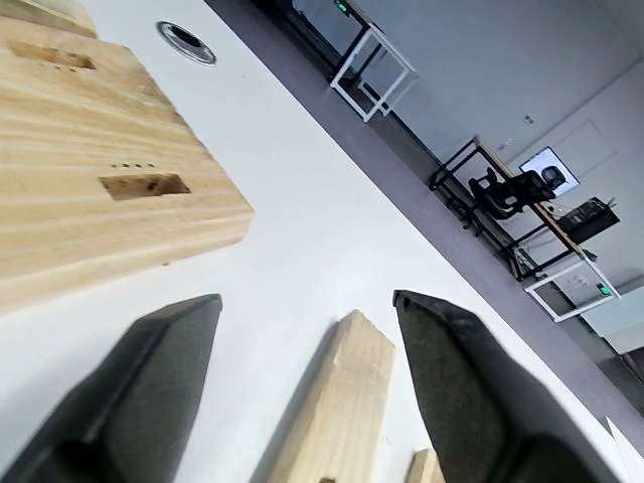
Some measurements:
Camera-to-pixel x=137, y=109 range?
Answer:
approx. 16.5cm
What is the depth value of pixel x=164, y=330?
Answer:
approx. 6.8cm
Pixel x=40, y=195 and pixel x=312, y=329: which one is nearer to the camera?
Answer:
pixel x=40, y=195
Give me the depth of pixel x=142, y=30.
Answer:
approx. 26.1cm
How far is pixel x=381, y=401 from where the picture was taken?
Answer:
approx. 15.9cm
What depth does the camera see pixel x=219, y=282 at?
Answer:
approx. 16.5cm
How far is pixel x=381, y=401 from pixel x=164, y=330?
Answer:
approx. 12.6cm
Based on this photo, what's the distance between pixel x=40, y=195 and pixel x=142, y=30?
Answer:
approx. 24.3cm
